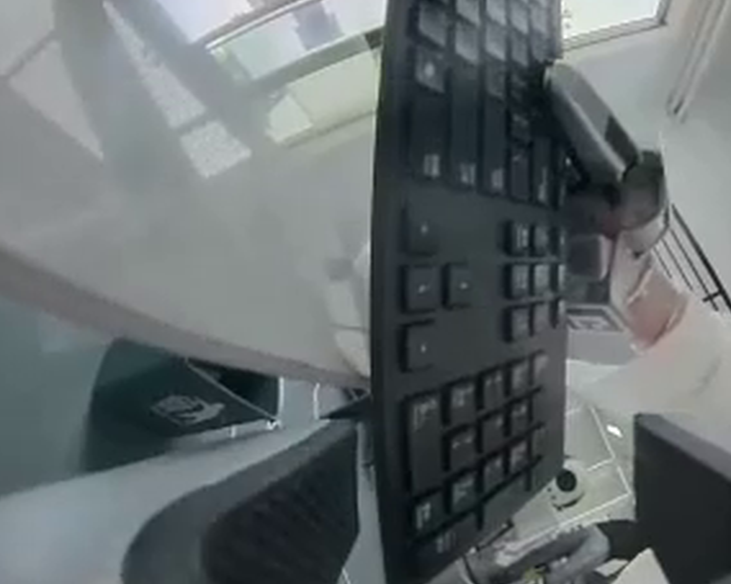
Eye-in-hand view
What depth would a depth sensor at the camera report for the point at <678, 129>?
A. 6.56 meters
B. 4.16 meters
C. 10.34 meters
D. 16.29 meters
B
distance camera the point at <701, 284>
A. 1.48 meters
B. 0.94 meters
C. 3.65 meters
D. 2.32 meters
C
Does the point at <678, 263> fall at a range of less than 2 meters from the camera?
A. Yes
B. No
B
Estimate the true distance between the point at <709, 253> and the point at <678, 263>.
A. 1.00 meters
B. 0.47 meters
C. 2.10 meters
B
Give the depth of the point at <639, 55> relative to the camera.
A. 3.61 meters
B. 1.93 meters
A
Let me know the depth of the point at <709, 253>.
A. 3.65 meters
B. 7.53 meters
A
